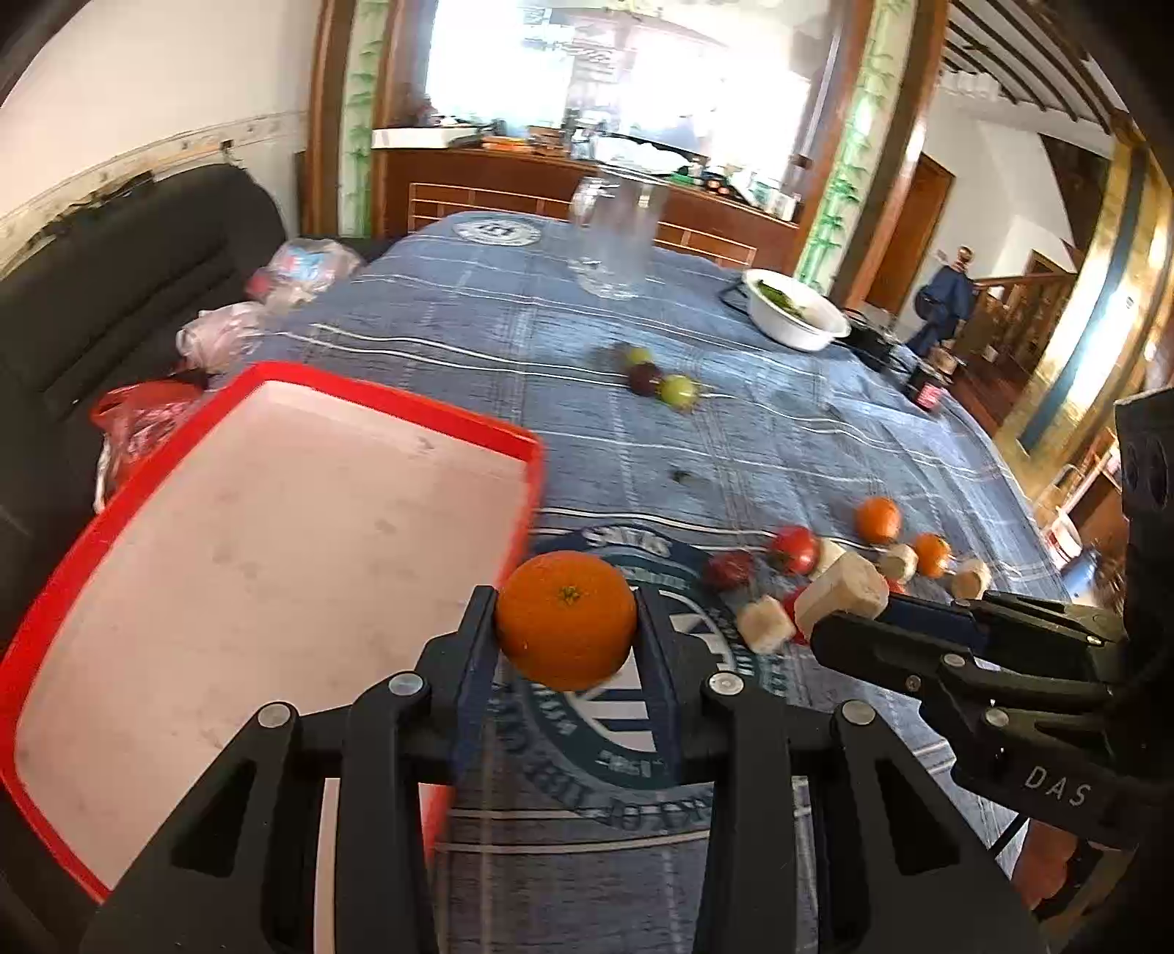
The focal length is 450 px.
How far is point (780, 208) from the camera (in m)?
0.94
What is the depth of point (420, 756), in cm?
6.4
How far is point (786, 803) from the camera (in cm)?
4.6
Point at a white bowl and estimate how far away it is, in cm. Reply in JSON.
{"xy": [808, 299], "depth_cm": 51.6}
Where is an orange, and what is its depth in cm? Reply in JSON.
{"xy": [564, 617], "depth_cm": 9.8}
